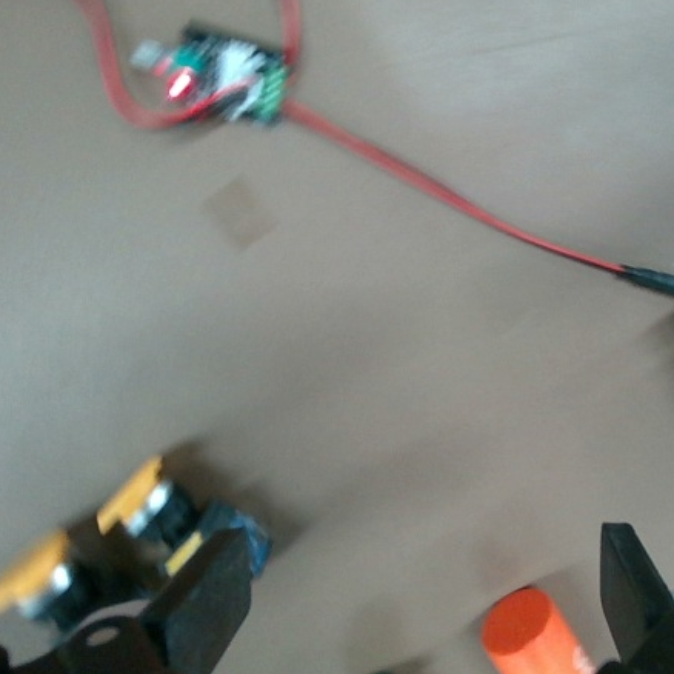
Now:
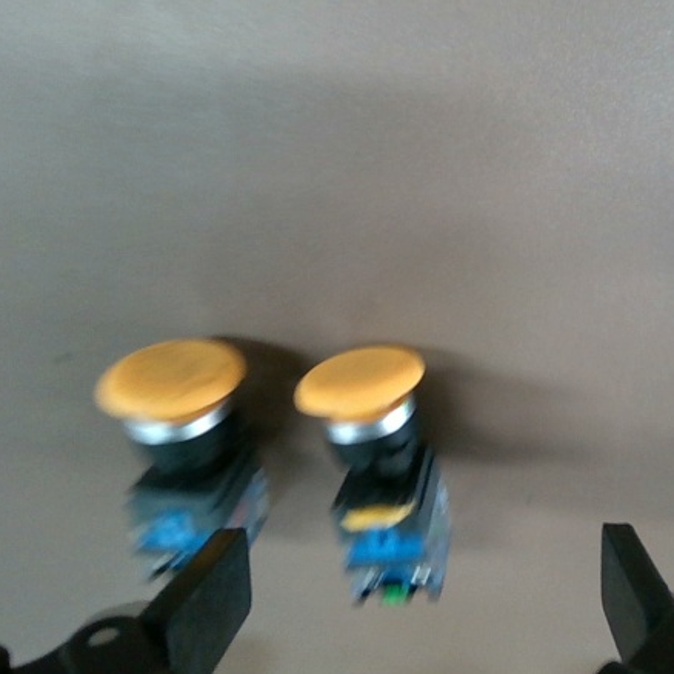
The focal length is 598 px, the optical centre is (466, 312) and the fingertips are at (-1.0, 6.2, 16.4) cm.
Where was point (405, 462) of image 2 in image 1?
[178, 515]
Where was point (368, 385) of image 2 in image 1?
[129, 490]
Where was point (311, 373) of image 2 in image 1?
[104, 508]
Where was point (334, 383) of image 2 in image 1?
[114, 504]
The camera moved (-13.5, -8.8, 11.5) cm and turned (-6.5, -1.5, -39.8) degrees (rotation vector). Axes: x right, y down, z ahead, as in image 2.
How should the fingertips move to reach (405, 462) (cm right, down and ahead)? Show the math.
In image 1: (178, 515)
Lens distortion: small
Corrected for the turn = (178, 515) rotated by (6.5, 1.5, 39.8) degrees = (160, 227)
Parallax in x = 160 - 405 = -245 px
Pixels from centre = 160 - 466 = -306 px
Depth = (focal length · move right - pixels from centre · move ahead) / parallax = (598 · (-13.5) - (-306) · 11.5) / (-245) = (-8073 - (-3519)) / (-245) = -4554 / (-245) = 18.6 cm
Right of the camera = (x - centre x) · depth / focal length = (405 - 466) · 18.6 / 598 = -1.9 cm
Down from the camera = (y - centre y) · depth / focal length = (462 - 312) · 18.6 / 598 = 4.7 cm
Offset = (right, down, depth) - fingertips = (-1.9, 4.7, 18.6) - (-1.0, 6.2, 16.4) = (-0.9, -1.5, 2.2) cm
Between the fingers? no
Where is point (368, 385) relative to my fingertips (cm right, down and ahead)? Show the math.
In image 1: (129, 490)
Lens distortion: small
Corrected for the turn = (129, 490) rotated by (6.5, 1.5, 39.8) degrees = (137, 177)
Parallax in x = 137 - 368 = -231 px
Pixels from centre = 137 - 466 = -329 px
Depth = (focal length · move right - pixels from centre · move ahead) / parallax = (598 · (-13.5) - (-329) · 11.5) / (-231) = (-8073 - (-3783.5)) / (-231) = -4289.5 / (-231) = 18.6 cm
Right of the camera = (x - centre x) · depth / focal length = (368 - 466) · 18.6 / 598 = -3.0 cm
Down from the camera = (y - centre y) · depth / focal length = (385 - 312) · 18.6 / 598 = 2.3 cm
Offset = (right, down, depth) - fingertips = (-3.0, 2.3, 18.6) - (-1.0, 6.2, 16.4) = (-2.0, -3.9, 2.2) cm
Between the fingers? no
